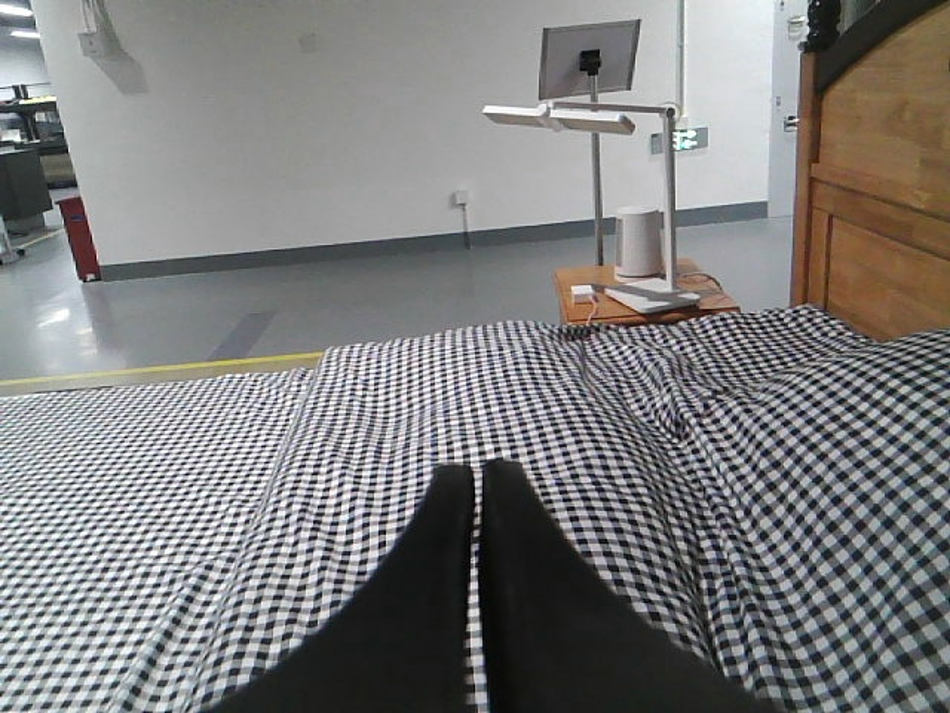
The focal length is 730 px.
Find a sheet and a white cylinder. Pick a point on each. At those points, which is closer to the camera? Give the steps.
Sheet: at (624, 431), depth ≈ 100.3 cm
White cylinder: at (639, 242), depth ≈ 191.5 cm
Compare the depths: 100.3 < 191.5
Answer: sheet
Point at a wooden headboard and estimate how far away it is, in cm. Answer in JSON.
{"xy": [876, 195], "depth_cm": 117.4}
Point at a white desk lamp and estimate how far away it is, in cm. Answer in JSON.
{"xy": [594, 121], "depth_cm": 136.8}
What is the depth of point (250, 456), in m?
1.205
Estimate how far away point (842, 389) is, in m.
0.860
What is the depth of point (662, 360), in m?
1.291
